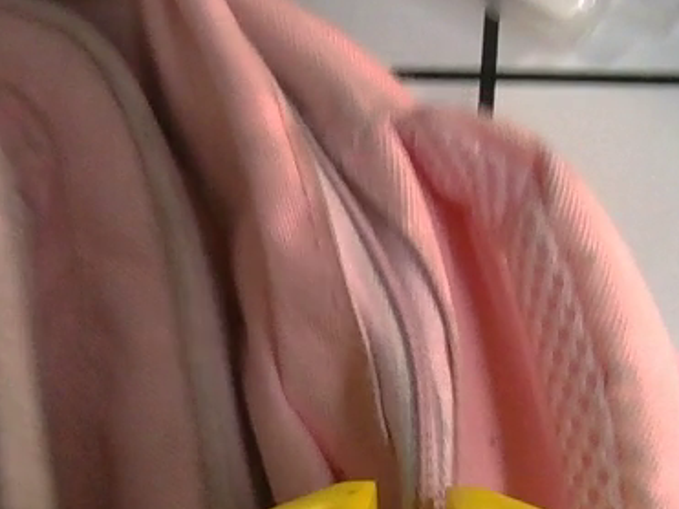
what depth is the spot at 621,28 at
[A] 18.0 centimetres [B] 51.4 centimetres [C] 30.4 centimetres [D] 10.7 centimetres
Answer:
[A]
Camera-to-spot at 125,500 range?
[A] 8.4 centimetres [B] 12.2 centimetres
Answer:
[B]
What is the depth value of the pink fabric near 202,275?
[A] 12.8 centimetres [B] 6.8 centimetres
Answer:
[A]
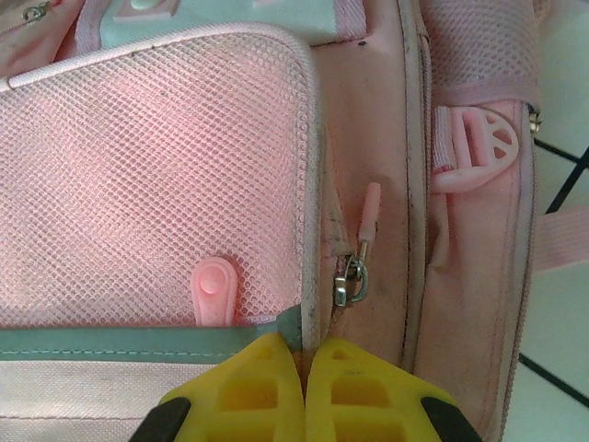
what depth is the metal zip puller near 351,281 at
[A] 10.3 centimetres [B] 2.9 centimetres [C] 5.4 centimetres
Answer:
[A]
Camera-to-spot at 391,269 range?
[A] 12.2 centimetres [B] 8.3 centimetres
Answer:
[A]
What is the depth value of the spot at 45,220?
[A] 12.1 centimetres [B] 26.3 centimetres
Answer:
[A]
